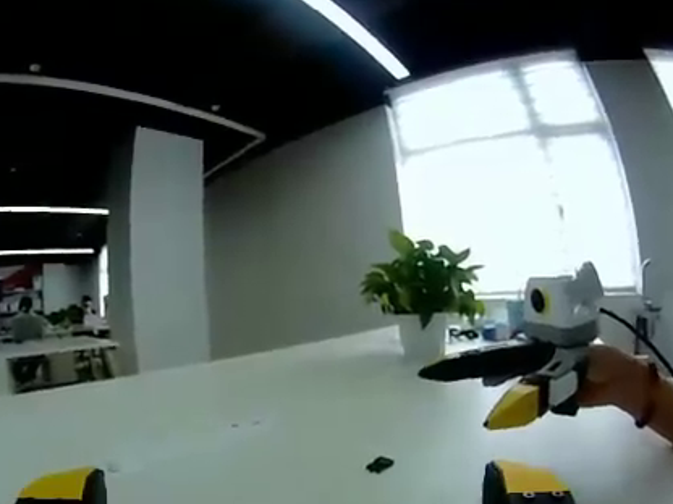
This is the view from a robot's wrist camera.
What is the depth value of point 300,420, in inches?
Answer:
18.8
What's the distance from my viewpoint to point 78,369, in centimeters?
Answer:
284.5
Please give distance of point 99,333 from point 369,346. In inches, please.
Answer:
145.0
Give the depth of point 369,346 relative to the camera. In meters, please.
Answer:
1.231
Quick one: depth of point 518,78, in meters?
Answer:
2.146
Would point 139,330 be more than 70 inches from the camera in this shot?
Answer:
yes
